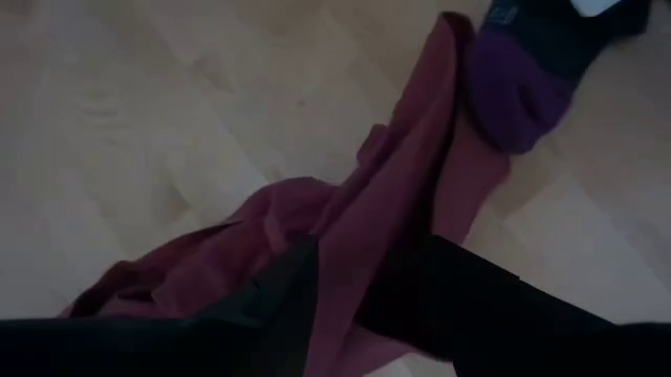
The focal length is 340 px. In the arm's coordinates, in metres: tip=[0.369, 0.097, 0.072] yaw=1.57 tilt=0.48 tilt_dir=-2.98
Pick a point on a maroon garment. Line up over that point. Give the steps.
Maroon garment: at (411, 195)
Spot straight below the gripper: (370, 246)
Gap right in the picture: about 0.016 m
Gap up in the picture: about 0.019 m
Picture right, in the arm's axes = (cos(yaw), sin(yaw)) = (cos(1.57), sin(1.57)) = (0.001, 1.000)
Picture up, in the arm's axes = (-sin(yaw), cos(yaw)) = (-1.000, 0.001)
Move = gap right * picture right + gap up * picture up = 0.016 * (0.001, 1.000) + 0.019 * (-1.000, 0.001) = (-0.019, 0.016) m
New position = tip + move = (0.369, 0.097) + (-0.019, 0.016) = (0.350, 0.113) m
Distance to move = sqrt((-0.019)^2 + 0.016^2) = 0.025 m
Already lined up (within 0.02 m)? 0.025 >= 0.02, so no
